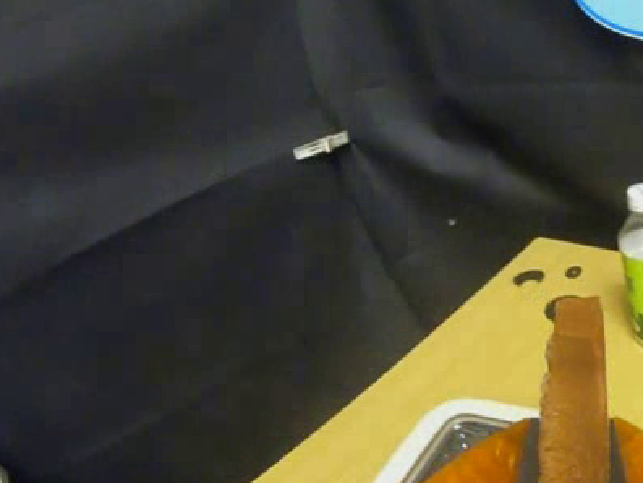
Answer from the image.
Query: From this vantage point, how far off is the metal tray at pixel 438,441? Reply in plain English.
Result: Maybe 345 millimeters.
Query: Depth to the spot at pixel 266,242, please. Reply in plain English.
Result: The depth is 951 millimeters.
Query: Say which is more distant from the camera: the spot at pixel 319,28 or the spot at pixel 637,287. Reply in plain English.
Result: I think the spot at pixel 319,28.
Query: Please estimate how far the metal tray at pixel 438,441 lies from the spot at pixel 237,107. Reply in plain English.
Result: My estimate is 718 millimeters.
